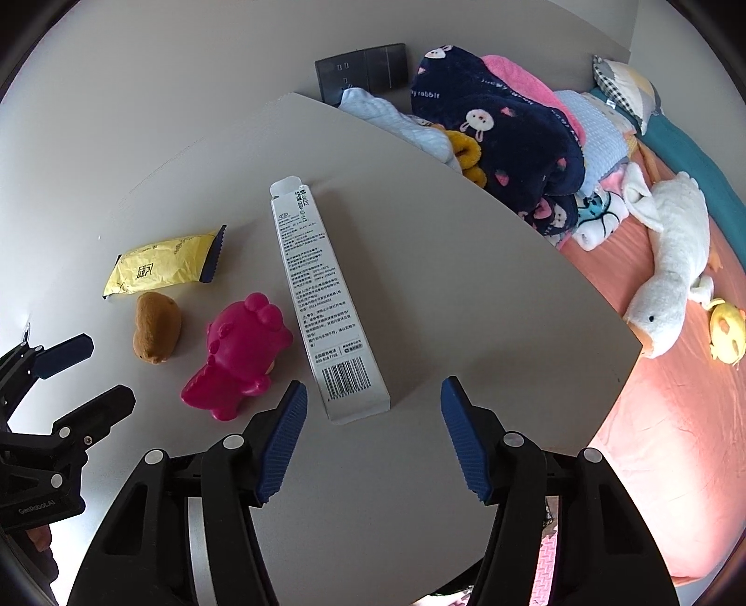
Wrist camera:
Dragging the brown plush toy to the right in the image: away from the centre or toward the centre? toward the centre
With one ping from a sonar on the camera, would it pick up the echo off the wall socket before the one off the brown plush toy? no
If objects in the photo were listed from top to bottom, which of the wall socket or the brown plush toy would come earlier? the wall socket
If this photo were flipped left to right, would the brown plush toy appear to the right or left of the wall socket? right
Which of the brown plush toy or the wall socket could the wrist camera touch with a shorter straight move? the brown plush toy
